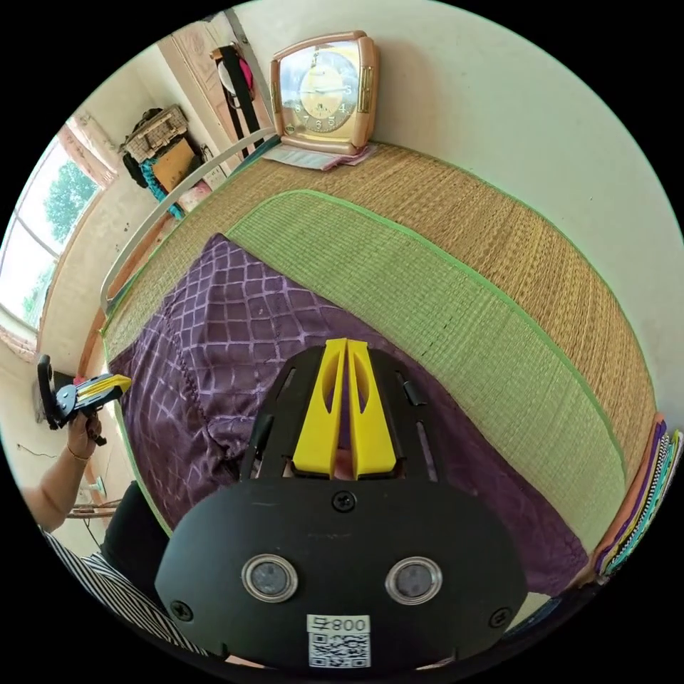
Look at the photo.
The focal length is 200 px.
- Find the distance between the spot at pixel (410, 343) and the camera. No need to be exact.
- 19 cm
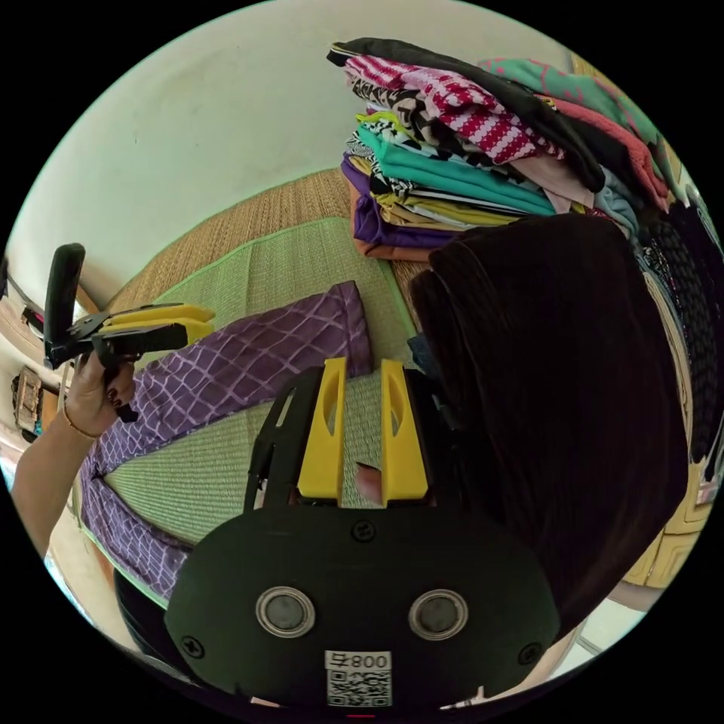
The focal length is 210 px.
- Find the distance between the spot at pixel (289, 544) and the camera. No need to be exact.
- 4 cm
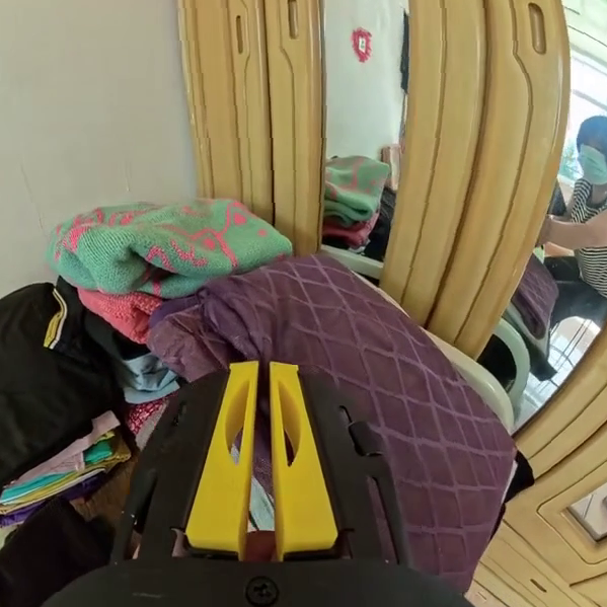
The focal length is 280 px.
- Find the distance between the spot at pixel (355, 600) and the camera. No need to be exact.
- 3 cm
